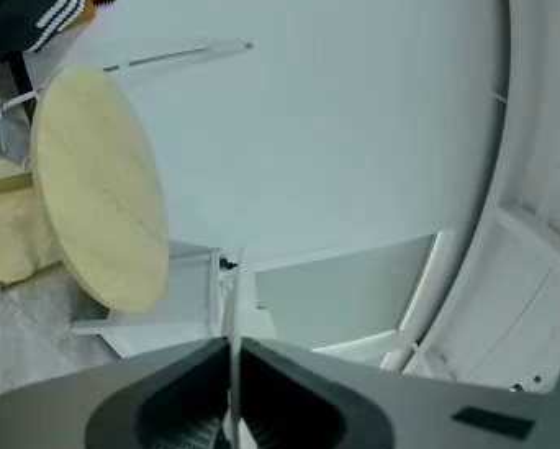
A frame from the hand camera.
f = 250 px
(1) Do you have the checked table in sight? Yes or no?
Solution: No
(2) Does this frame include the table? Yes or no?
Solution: Yes
